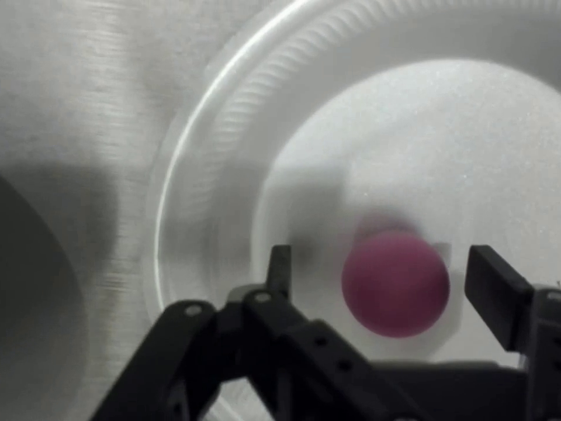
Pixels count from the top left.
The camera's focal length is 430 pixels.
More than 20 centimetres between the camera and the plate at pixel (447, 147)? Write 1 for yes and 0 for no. 0
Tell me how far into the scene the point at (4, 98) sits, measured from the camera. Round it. 16 centimetres
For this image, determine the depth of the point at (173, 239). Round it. 16 centimetres
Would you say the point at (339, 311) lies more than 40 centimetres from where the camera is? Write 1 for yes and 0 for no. 0
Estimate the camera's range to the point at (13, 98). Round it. 16 centimetres
